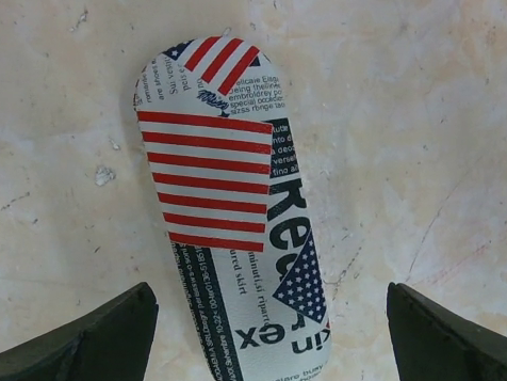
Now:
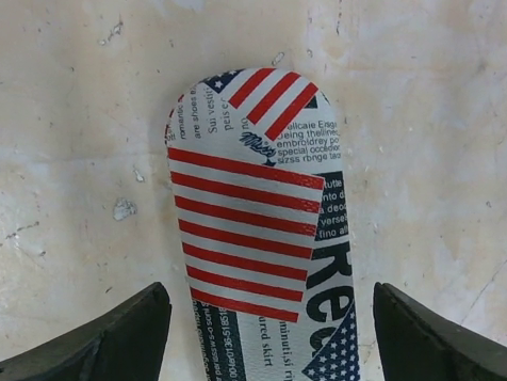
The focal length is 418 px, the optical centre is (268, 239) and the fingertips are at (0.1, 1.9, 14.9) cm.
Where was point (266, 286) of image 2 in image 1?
[233, 222]
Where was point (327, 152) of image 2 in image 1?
[272, 102]
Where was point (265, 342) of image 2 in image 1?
[238, 272]
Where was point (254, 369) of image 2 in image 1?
[230, 298]
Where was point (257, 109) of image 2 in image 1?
[209, 70]
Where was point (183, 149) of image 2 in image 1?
[150, 111]
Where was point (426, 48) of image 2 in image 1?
[353, 15]
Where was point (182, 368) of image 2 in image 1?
[170, 316]
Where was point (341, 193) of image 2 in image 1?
[288, 137]
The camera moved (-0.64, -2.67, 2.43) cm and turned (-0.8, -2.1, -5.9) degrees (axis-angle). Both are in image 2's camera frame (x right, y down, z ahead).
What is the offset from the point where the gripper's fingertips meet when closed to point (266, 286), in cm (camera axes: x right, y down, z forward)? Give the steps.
In image 1: (233, 222)
Lens distortion: small
Corrected for the turn = (233, 222) rotated by (0.8, 2.1, 5.9) degrees = (251, 213)
Parallax in y = 213 - 286 = -73 px
Pixels from centre = 213 - 239 = -26 px
Depth = (focal length * move down - pixels from centre * move ahead) / parallax = (418 * (-2.67) - (-26) * 2.43) / (-73) = (-1116.06 - (-63.18)) / (-73) = -1052.88 / (-73) = 14.4 cm
Right of the camera = (x - centre x) * depth / focal length = (266 - 268) * 14.4 / 418 = -0.1 cm
Down from the camera = (y - centre y) * depth / focal length = (286 - 239) * 14.4 / 418 = 1.6 cm
Offset = (right, down, depth) - fingertips = (-0.1, 1.6, 14.4) - (0.1, 1.9, 14.9) = (-0.2, -0.3, -0.5) cm
Is that point where the fingertips would close? yes
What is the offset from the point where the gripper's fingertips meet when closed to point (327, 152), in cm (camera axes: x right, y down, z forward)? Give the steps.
In image 1: (272, 102)
Lens distortion: small
Corrected for the turn = (272, 102) rotated by (0.8, 2.1, 5.9) degrees = (302, 97)
Parallax in y = 97 - 152 = -55 px
Pixels from centre = 97 - 239 = -142 px
Depth = (focal length * move down - pixels from centre * move ahead) / parallax = (418 * (-2.67) - (-142) * 2.43) / (-55) = (-1116.06 - (-345.06)) / (-55) = -771 / (-55) = 14.0 cm
Right of the camera = (x - centre x) * depth / focal length = (327 - 268) * 14.0 / 418 = 2.0 cm
Down from the camera = (y - centre y) * depth / focal length = (152 - 239) * 14.0 / 418 = -2.9 cm
Offset = (right, down, depth) - fingertips = (2.0, -2.9, 14.0) - (0.1, 1.9, 14.9) = (1.9, -4.8, -0.9) cm
Is that point where the fingertips would close? no
